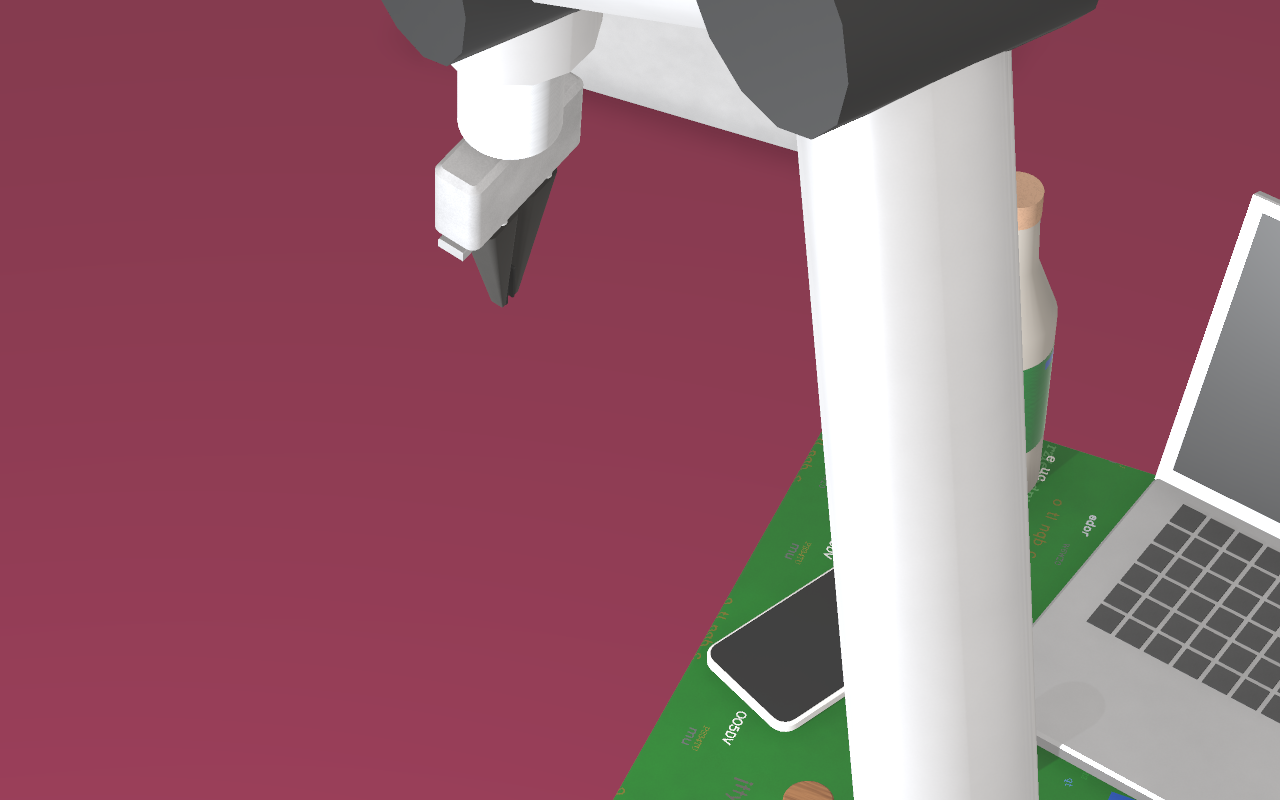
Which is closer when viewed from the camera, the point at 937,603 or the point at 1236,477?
the point at 937,603

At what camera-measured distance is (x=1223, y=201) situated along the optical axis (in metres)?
3.067

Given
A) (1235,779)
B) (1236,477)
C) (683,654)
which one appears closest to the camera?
(1235,779)

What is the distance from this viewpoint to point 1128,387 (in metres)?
2.903

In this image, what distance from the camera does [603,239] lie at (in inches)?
119.77

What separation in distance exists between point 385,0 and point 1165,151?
6.139ft

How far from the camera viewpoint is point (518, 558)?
2775 mm

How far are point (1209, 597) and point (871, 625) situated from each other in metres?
0.692

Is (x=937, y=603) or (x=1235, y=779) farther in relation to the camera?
(x=1235, y=779)

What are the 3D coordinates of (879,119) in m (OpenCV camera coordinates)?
(0.080, -0.094, 1.093)

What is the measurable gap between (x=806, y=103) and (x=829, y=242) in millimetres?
79

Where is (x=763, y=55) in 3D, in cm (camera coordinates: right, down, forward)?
(4.1, -11.5, 108.9)

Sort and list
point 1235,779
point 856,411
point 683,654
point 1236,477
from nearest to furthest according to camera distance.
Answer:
point 856,411, point 1235,779, point 1236,477, point 683,654

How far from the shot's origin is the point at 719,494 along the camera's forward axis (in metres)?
2.822

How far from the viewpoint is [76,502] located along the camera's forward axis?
9.267 ft

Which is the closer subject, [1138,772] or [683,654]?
[1138,772]

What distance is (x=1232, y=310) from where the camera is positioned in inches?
74.89

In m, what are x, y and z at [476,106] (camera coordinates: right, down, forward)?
(-0.071, -0.127, 1.406)

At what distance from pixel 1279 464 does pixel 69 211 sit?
149.6 centimetres

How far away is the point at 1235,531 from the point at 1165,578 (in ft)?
0.190

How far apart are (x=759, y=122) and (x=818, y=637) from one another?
1.292 meters

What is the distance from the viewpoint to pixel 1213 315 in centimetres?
191.0

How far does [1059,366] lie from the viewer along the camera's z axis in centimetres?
292.2
